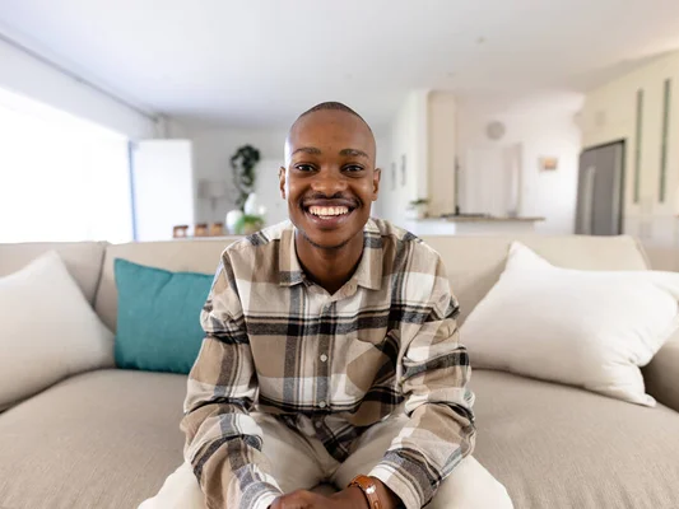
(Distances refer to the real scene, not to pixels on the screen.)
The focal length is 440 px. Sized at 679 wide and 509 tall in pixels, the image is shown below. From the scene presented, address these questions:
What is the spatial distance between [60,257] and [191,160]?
539 cm

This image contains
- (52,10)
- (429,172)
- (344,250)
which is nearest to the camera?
(344,250)

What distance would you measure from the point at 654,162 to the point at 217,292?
18.6ft

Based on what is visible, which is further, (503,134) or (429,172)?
(503,134)

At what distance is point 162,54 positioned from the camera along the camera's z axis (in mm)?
4324

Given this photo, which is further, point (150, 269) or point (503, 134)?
point (503, 134)

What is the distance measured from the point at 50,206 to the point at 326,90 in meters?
3.49

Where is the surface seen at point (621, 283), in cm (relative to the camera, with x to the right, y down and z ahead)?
(78, 8, 121)

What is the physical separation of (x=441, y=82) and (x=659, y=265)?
3.25 metres

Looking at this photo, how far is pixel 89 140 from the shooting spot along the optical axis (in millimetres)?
5636

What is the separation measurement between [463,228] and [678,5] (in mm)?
2409

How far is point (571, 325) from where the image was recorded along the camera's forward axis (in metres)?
1.15

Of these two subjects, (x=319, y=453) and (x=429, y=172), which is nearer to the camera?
(x=319, y=453)

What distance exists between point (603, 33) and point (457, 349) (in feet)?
14.6

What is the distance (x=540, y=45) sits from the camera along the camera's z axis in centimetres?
421

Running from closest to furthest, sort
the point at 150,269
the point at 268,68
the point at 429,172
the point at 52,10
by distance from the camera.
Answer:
1. the point at 150,269
2. the point at 52,10
3. the point at 268,68
4. the point at 429,172

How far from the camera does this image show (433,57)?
4.53 m

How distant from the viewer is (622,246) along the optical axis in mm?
1537

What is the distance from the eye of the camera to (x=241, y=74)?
5.06 metres

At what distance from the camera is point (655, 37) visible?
4100 millimetres

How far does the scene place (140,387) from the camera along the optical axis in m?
1.21

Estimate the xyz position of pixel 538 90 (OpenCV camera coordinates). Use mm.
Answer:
(2695, -2219, 5957)

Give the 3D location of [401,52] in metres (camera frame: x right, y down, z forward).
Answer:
(0.62, -2.00, 4.37)
